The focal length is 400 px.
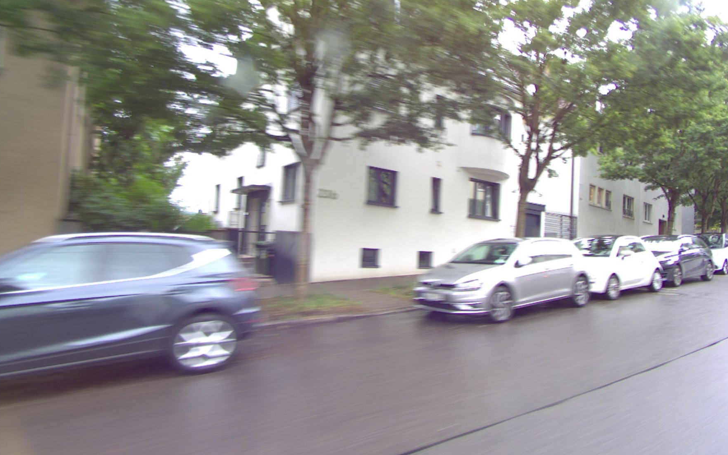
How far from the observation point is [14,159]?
866 centimetres

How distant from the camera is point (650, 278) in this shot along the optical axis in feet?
35.7

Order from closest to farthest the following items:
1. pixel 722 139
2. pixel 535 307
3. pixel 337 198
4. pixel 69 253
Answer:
pixel 69 253 → pixel 535 307 → pixel 337 198 → pixel 722 139

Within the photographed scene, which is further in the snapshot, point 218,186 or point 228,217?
point 218,186

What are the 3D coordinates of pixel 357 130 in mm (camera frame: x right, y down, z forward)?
(-157, -2088, 9063)

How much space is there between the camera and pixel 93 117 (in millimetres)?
15499

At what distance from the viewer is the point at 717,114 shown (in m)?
16.9

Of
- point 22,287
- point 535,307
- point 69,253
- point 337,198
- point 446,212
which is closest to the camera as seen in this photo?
point 22,287

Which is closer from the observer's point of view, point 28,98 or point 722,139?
point 28,98

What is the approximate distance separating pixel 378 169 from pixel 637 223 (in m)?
22.9

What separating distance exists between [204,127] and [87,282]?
4850 millimetres

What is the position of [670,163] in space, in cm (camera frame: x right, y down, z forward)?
(1406, -283, 1873)

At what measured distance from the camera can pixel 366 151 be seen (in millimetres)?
13120

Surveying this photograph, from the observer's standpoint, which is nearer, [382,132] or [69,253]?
[69,253]

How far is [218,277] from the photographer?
187 inches

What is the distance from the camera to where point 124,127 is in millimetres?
14899

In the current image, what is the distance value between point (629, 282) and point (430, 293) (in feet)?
20.2

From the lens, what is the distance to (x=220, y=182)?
2040 centimetres

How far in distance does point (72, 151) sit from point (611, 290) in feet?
47.0

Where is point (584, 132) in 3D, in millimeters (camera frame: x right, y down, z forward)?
(6621, -2740, 12221)

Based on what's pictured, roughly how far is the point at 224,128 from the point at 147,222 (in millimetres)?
3795

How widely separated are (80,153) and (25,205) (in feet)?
15.5

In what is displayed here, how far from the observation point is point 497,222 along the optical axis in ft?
55.4
